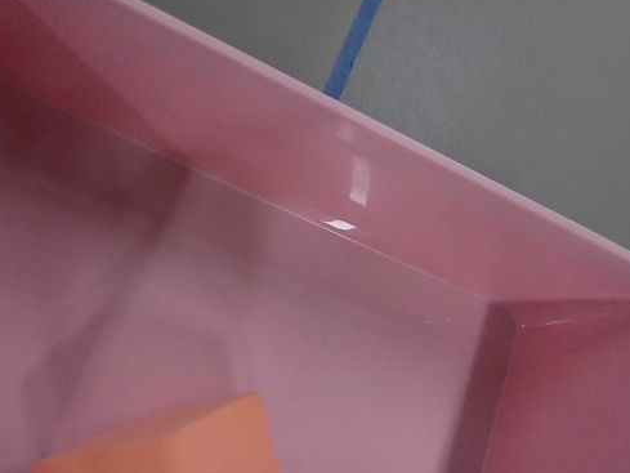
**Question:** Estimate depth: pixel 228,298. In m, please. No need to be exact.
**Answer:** Seen from the camera, pixel 228,298 lies at a depth of 0.29 m.

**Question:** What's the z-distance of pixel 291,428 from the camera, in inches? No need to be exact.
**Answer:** The camera is separated from pixel 291,428 by 11 in.

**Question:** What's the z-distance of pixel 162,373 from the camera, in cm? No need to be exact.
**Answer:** The depth of pixel 162,373 is 27 cm.

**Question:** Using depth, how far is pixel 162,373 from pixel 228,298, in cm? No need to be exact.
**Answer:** The estimated distance from pixel 228,298 to pixel 162,373 is 5 cm.

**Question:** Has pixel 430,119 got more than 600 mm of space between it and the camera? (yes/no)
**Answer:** no

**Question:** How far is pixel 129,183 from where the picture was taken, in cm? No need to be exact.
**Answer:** The z-distance from the camera to pixel 129,183 is 28 cm.

